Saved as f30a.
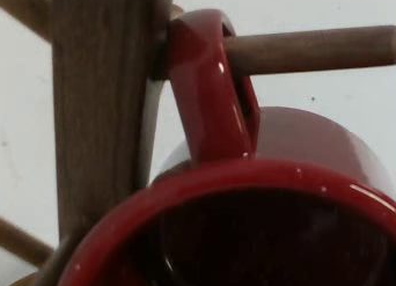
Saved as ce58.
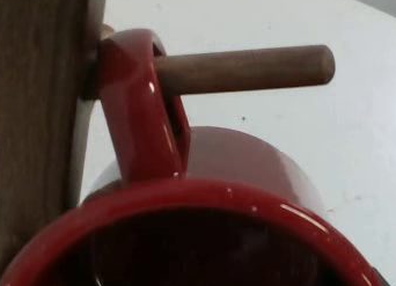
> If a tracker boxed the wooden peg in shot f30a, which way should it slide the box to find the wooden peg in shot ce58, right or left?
left
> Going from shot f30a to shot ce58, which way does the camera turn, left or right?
right
